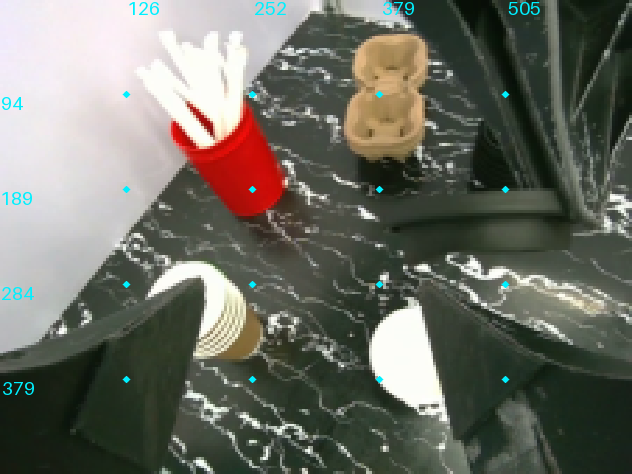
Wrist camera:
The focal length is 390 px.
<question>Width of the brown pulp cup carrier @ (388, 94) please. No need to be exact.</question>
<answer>10 centimeters</answer>
